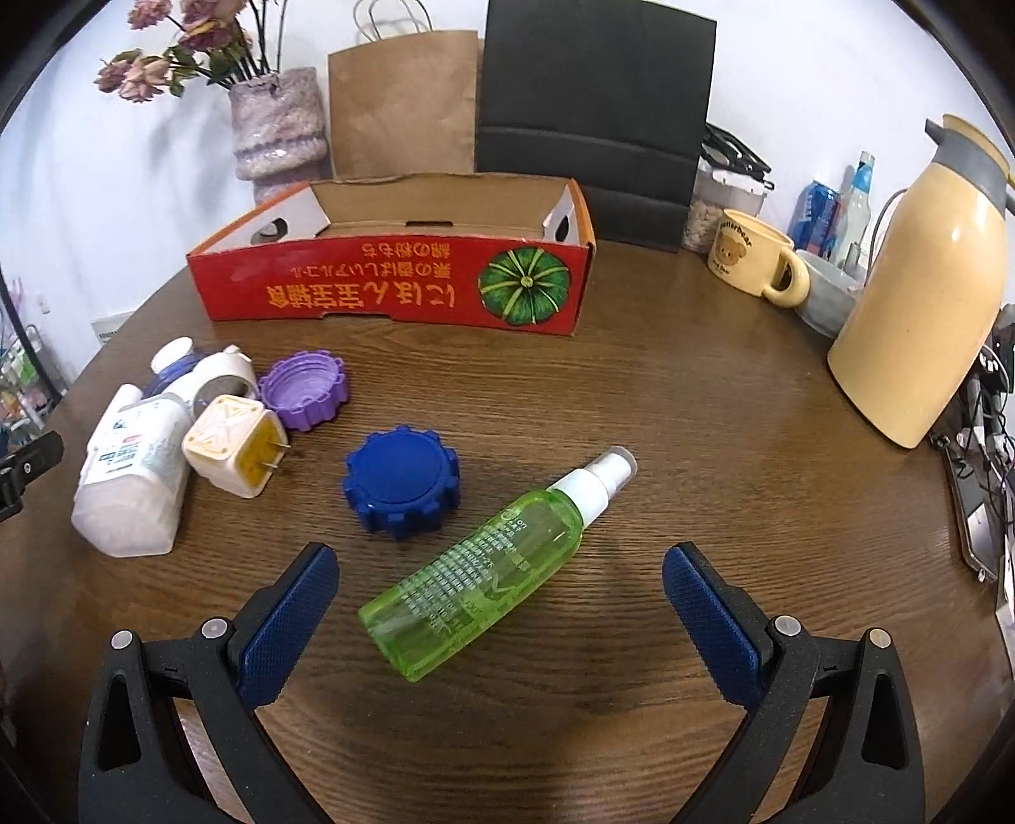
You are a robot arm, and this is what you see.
Input: To crop the blue cap at [399, 481] out of the photo while keeping the bear mug at [754, 253], which edge should you trim from: bottom or top?
Output: Bottom.
Input: Which horizontal direction in the image must a gripper holding the green spray bottle at [488, 570] go to deliver it to the bear mug at [754, 253], right or left?
Output: Right.
Input: Which way would a fan aimed from the bear mug at [754, 253] at the green spray bottle at [488, 570] push the air, left or right as seen by the camera?
Output: Left.
Input: After releasing the cream plug adapter at [234, 444], which way in the camera image should the wrist move to get to the blue cap at [399, 481], right or left?
Output: Right.
